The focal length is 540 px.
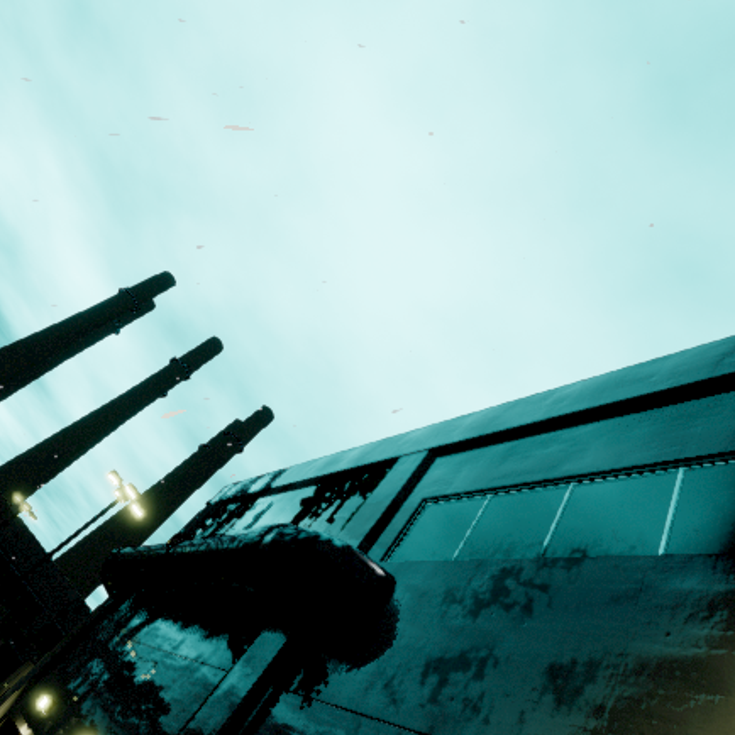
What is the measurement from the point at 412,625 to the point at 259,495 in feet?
35.0

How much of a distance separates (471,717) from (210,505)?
15.7m

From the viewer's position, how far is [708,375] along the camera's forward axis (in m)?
7.41

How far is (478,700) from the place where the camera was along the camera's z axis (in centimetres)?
574

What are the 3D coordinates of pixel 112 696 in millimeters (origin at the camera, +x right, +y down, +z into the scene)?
(-5085, 6454, 11360)

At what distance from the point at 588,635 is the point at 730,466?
258 centimetres

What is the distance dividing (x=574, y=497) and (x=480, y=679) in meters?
2.81

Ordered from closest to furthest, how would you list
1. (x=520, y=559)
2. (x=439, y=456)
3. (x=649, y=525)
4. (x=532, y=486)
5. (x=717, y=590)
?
1. (x=717, y=590)
2. (x=649, y=525)
3. (x=520, y=559)
4. (x=532, y=486)
5. (x=439, y=456)

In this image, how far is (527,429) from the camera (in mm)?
9602

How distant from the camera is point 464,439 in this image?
34.9ft

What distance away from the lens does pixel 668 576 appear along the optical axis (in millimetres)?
5548

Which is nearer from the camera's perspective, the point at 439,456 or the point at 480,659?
the point at 480,659

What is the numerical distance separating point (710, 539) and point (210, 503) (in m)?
17.2

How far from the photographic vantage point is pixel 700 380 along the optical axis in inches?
293

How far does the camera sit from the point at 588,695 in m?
5.07

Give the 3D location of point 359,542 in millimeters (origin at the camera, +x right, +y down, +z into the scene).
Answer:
(-158, 2969, 9771)

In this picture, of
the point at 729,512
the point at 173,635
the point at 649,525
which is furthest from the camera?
the point at 173,635

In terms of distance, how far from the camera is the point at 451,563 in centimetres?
797

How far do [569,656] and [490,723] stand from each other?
957 mm

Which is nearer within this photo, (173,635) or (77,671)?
(173,635)

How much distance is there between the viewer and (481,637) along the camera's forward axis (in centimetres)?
641

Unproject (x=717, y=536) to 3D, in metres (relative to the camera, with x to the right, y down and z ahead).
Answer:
(3.45, 1.63, 5.75)

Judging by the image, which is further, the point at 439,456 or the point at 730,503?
the point at 439,456
